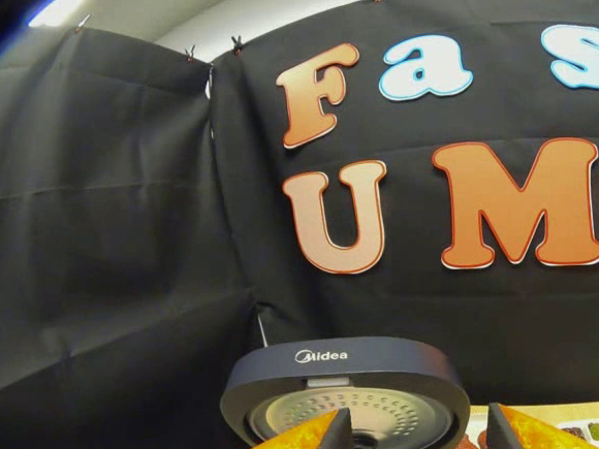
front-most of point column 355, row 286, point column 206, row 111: point column 355, row 286
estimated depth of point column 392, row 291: 0.76 meters
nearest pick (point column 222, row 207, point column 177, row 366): point column 177, row 366
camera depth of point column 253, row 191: 1.10 meters
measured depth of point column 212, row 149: 1.16 meters
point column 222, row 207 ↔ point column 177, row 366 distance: 0.60 meters
